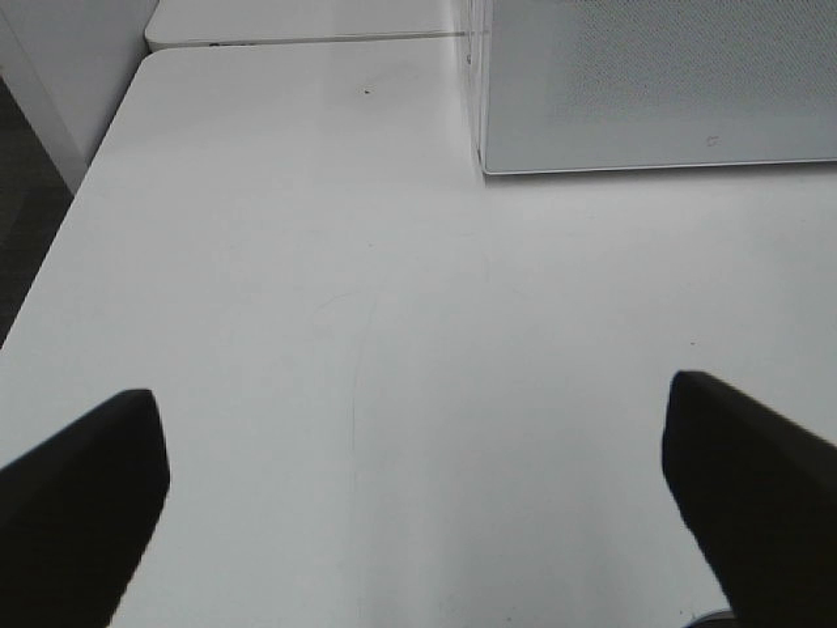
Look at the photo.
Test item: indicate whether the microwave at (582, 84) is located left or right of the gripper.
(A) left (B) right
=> (B)
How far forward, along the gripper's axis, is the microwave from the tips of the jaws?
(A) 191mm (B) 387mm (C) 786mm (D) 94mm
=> (B)
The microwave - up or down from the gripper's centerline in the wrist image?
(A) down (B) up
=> (B)
